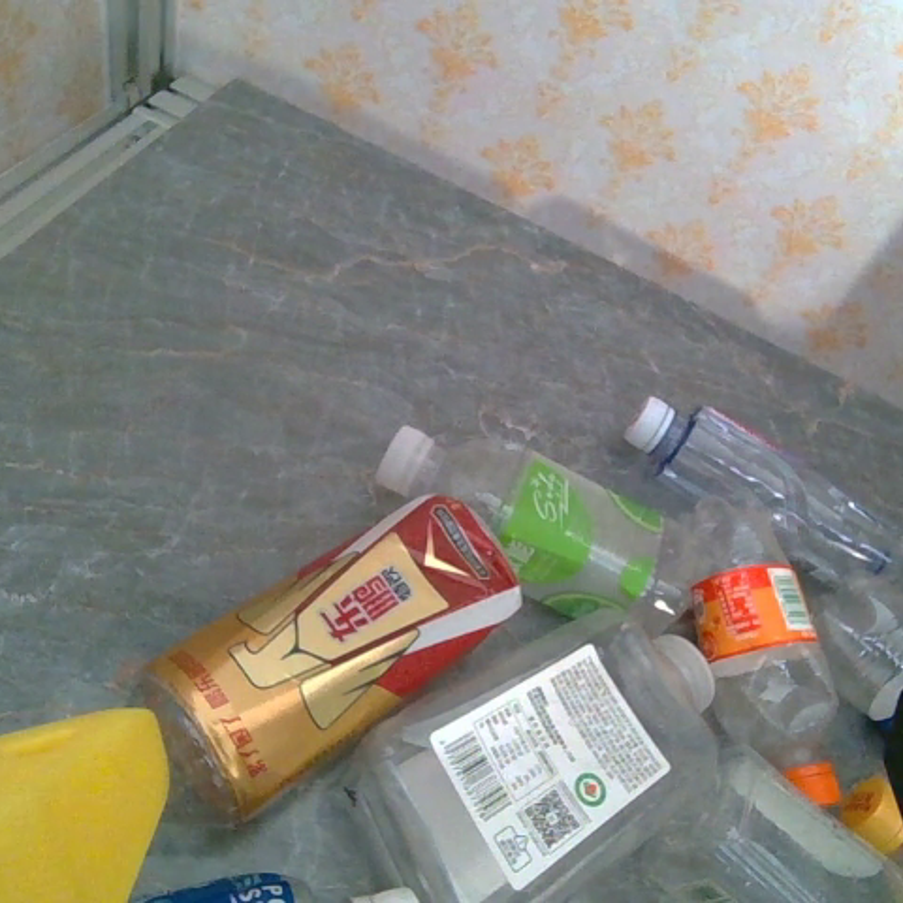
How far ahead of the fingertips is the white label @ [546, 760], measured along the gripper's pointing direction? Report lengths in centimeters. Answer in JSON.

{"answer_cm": 13.3}

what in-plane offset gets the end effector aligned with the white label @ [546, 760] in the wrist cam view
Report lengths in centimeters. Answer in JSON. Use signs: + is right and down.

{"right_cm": 0.9, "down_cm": 15.7}

